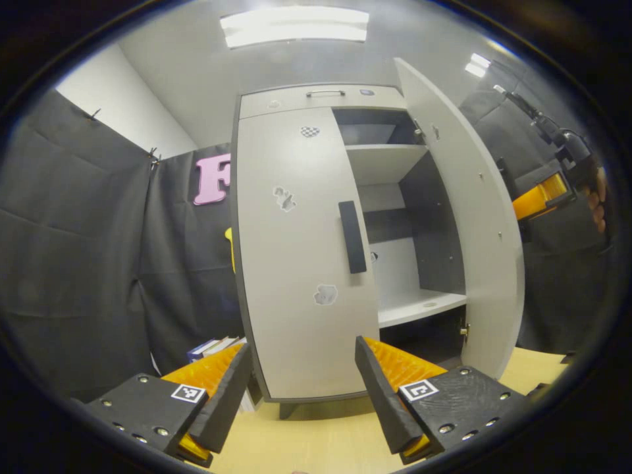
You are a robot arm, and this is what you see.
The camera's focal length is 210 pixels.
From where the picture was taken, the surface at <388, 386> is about 7.3 cm away.
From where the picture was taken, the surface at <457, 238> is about 46.2 cm away.
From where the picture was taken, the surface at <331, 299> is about 39.1 cm away.
